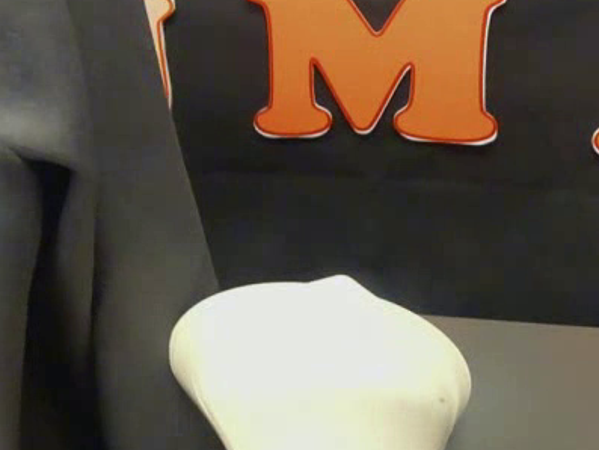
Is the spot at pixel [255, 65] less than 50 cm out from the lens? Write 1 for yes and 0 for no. 0
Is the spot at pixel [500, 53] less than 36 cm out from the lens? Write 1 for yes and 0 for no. 0
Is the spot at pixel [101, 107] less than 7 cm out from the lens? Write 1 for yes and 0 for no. 0
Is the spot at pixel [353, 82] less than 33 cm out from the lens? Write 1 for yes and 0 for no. 0
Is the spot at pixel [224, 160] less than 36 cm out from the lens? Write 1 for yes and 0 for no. 0
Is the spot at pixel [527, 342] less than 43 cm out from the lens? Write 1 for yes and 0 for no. 1
